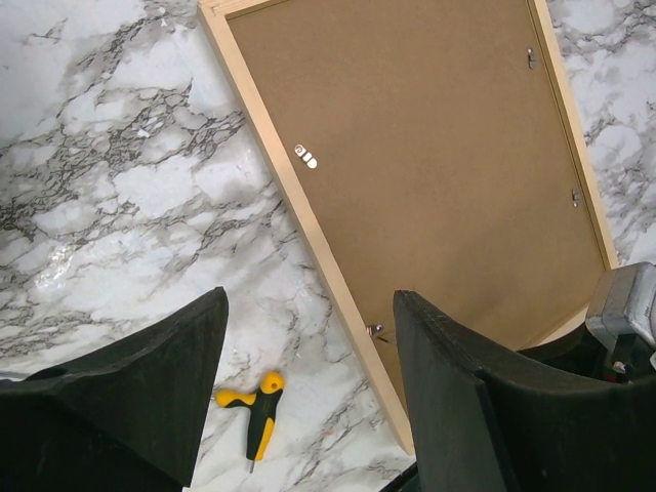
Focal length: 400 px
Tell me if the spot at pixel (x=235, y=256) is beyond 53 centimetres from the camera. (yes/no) No
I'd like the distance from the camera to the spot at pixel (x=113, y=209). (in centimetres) 30.3 centimetres
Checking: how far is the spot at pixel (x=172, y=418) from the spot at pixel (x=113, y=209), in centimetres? 25.5 centimetres
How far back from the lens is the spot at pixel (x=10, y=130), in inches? 10.9 inches
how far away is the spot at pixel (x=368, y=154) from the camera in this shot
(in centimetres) 36.1 centimetres
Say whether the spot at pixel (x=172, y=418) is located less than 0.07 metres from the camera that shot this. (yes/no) No
